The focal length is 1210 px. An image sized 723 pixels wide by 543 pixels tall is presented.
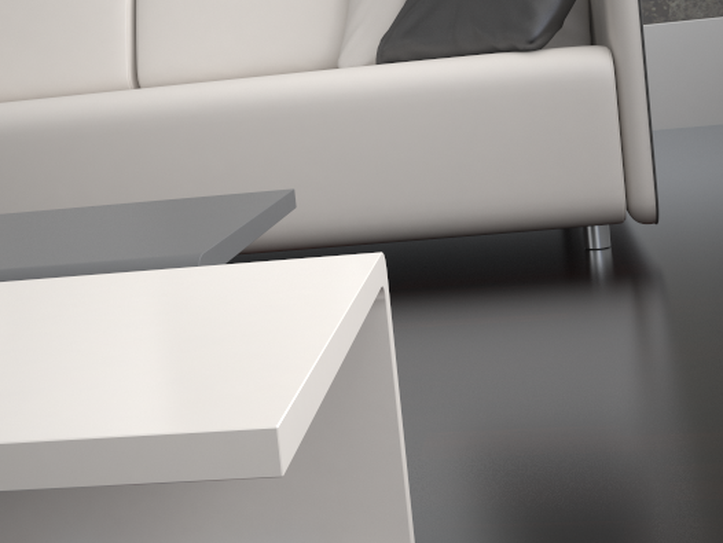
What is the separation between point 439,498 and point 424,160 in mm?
1104

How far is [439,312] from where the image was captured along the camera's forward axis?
74.8 inches

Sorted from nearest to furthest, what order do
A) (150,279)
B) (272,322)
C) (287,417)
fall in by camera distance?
(287,417) < (272,322) < (150,279)

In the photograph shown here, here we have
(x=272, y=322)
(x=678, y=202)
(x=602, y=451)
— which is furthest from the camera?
(x=678, y=202)

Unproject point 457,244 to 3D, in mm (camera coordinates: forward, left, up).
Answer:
(2490, -195, 58)

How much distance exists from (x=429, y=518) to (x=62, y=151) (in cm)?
138

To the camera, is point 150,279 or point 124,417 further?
point 150,279

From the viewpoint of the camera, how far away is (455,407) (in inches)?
56.0

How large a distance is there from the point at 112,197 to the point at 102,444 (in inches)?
76.5

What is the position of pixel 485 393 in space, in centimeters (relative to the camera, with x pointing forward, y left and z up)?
(146, -15, -14)

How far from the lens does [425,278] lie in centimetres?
218

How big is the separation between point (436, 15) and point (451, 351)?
0.97m

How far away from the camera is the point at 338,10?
8.95 feet

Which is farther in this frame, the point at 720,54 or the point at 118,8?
the point at 720,54

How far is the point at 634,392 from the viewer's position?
1.41m

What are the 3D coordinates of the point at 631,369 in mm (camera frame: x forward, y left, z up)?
(1501, -328, -116)

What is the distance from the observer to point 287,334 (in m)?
0.48

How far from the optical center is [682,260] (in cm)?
210

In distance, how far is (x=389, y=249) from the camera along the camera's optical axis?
2507mm

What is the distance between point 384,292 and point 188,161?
164 cm

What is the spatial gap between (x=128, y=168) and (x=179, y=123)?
0.13 m

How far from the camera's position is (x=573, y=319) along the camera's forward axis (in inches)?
69.7
